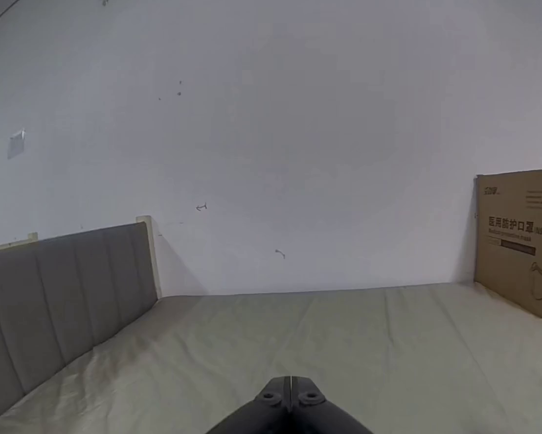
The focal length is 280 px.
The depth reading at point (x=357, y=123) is 1091 mm.
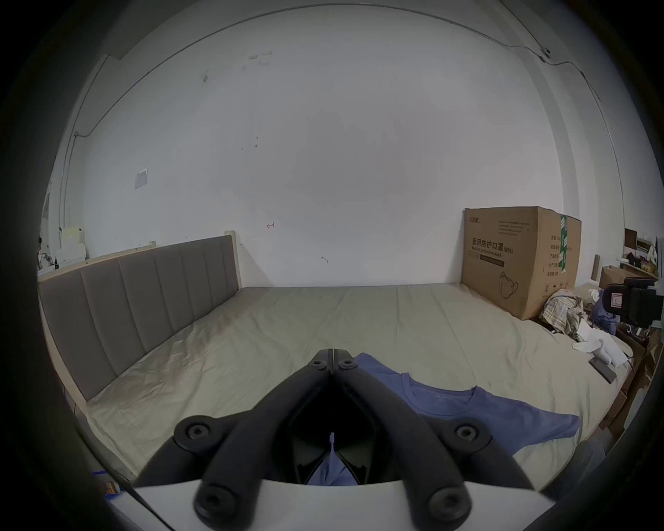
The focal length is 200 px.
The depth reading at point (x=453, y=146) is 947 mm.
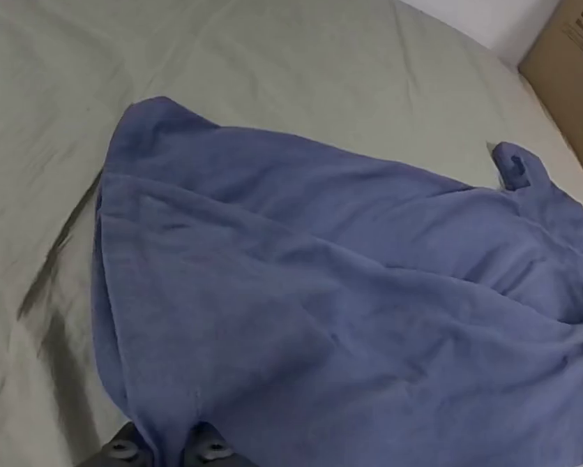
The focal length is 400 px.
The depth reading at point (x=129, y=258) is 210 mm.
